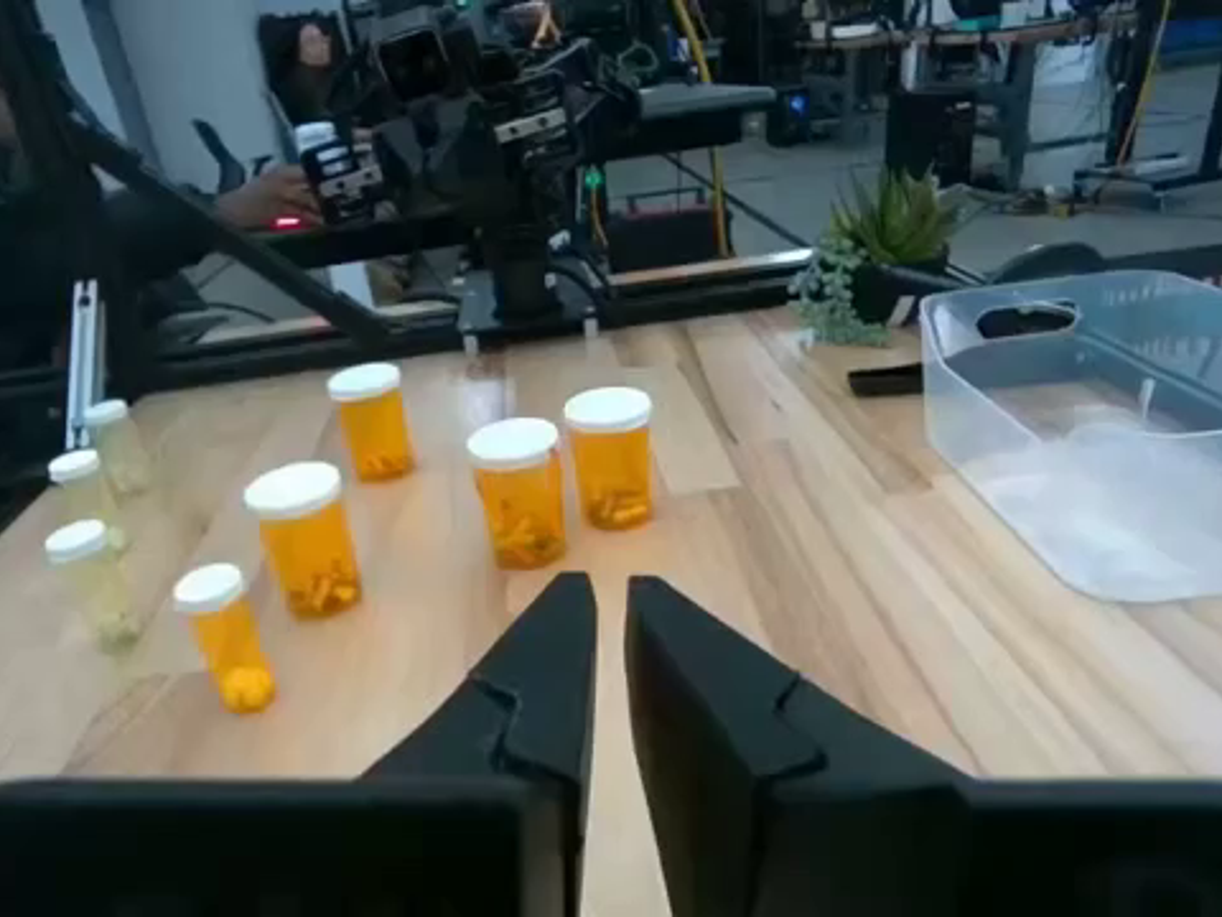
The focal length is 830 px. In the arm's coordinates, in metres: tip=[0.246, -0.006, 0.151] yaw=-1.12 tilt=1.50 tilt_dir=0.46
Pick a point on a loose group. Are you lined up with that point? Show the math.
Loose group: at (100, 587)
Going straight down, the gripper lands: below the picture
Error right in the picture ≈ -0.241 m
Error up in the picture ≈ 0.238 m
Picture right, in the arm's axes = (cos(yaw), sin(yaw)) = (cos(-1.12), sin(-1.12)) = (0.436, -0.900)
Picture up, in the arm's axes = (-sin(yaw), cos(yaw)) = (0.900, 0.436)
Move = error right · picture right + error up · picture up = -0.241 · (0.436, -0.900) + 0.238 · (0.900, 0.436) = (0.109, 0.321) m
Target = tip + move = (0.246, -0.006) + (0.109, 0.321) = (0.355, 0.315) m
Length of the move = √(0.109² + 0.321²) = 0.339 m
Lined up (within 0.02 m)? 0.339 ≥ 0.02, so no
